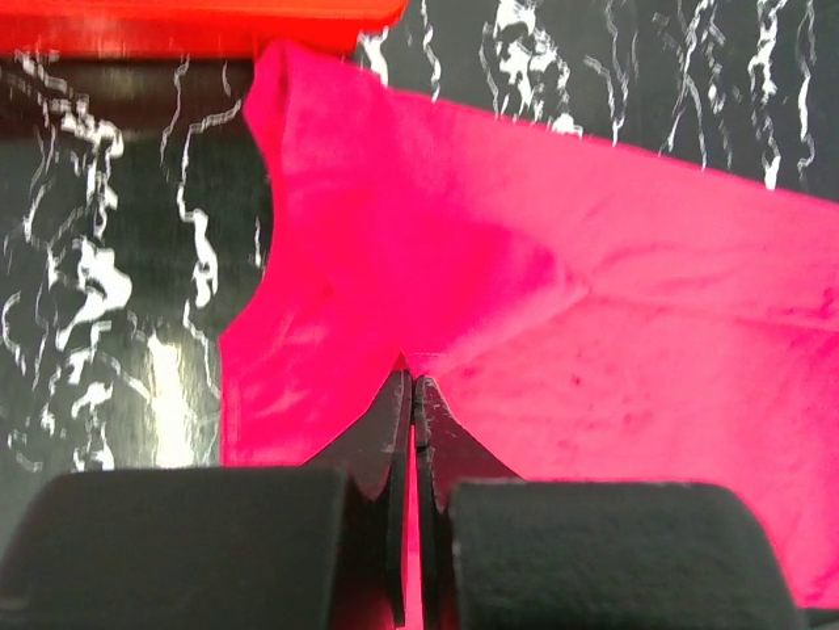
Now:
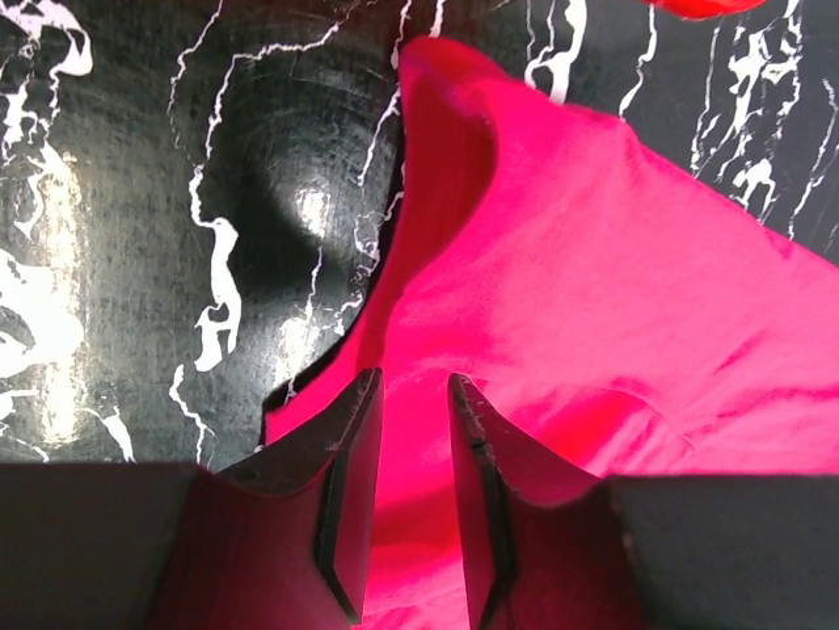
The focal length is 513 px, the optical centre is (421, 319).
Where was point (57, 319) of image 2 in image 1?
[117, 280]
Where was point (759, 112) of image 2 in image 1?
[540, 89]
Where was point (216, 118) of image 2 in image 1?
[186, 161]
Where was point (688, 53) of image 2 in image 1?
[466, 67]
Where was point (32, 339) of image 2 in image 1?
[105, 293]
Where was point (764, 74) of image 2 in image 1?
[532, 66]
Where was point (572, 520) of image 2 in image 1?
on the gripper
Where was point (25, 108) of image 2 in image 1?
[96, 175]
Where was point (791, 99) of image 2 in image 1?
[562, 77]
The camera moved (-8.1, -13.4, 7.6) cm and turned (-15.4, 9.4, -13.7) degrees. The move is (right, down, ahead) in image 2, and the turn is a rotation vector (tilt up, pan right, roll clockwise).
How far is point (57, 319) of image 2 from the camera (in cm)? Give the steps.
Match in image 1: (117, 280)
Lens distortion: small
With the camera's turn undone = (117, 280) rotated by (15.4, -9.4, 13.7) degrees = (-3, 20)
Parallax in y = 20 − 319 = -299 px
Pixels from centre = 20 − 319 = -299 px
Depth = (focal length × move down − pixels from centre × move ahead) / parallax = (513 × (-13.4) − (-299) × 7.6) / (-299) = (-6874.2 − (-2272.4)) / (-299) = -4601.8 / (-299) = 15.4 cm
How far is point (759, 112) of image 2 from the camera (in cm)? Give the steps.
Match in image 1: (540, 89)
Lens distortion: small
With the camera's turn undone = (540, 89) rotated by (15.4, -9.4, 13.7) degrees = (542, -58)
Parallax in x = 542 − 759 = -217 px
Pixels from centre = 542 − 421 = 121 px
Depth = (focal length × move right − pixels from centre × move ahead) / parallax = (513 × (-8.1) − 121 × 7.6) / (-217) = (-4155.3 − 919.6) / (-217) = -5074.9 / (-217) = 23.4 cm
